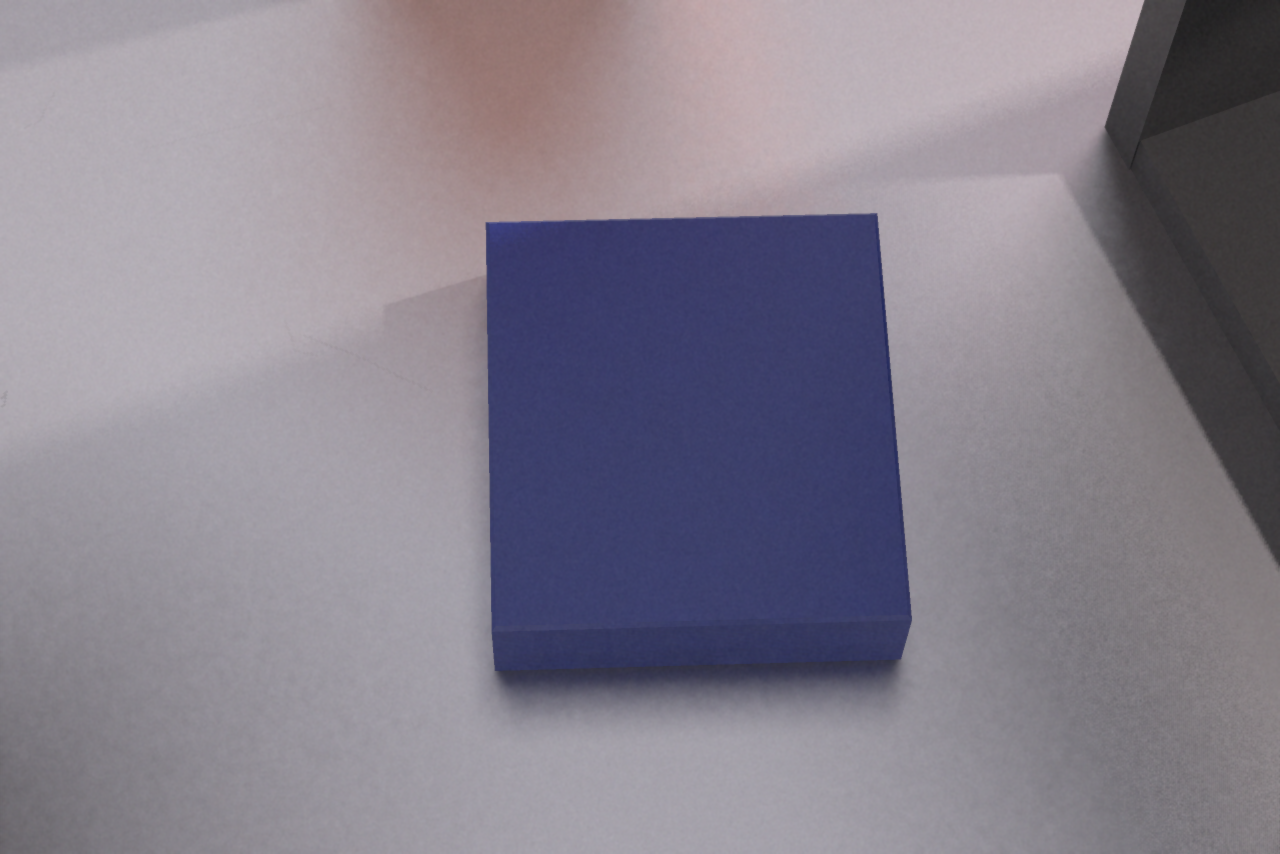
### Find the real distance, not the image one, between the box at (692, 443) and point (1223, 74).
13.6 cm

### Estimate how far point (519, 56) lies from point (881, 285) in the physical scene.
10.2 cm

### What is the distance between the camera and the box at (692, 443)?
53.6 cm

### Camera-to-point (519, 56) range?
60.0 cm

